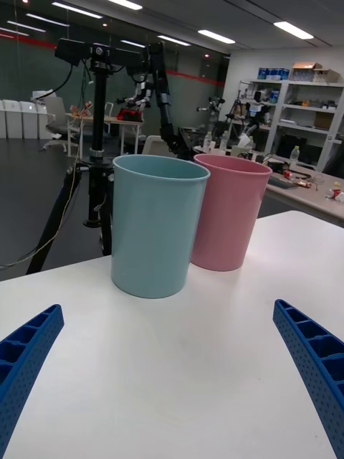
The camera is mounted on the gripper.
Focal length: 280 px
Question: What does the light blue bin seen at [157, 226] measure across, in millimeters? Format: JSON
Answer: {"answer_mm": 144}

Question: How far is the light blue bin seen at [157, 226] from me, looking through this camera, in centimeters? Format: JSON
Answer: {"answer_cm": 43.4}

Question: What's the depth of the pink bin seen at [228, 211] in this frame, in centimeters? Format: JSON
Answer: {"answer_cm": 54.9}

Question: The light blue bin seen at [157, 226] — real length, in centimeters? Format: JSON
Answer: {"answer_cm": 26.6}

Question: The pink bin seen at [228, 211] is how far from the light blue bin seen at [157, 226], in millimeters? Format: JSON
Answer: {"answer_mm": 179}

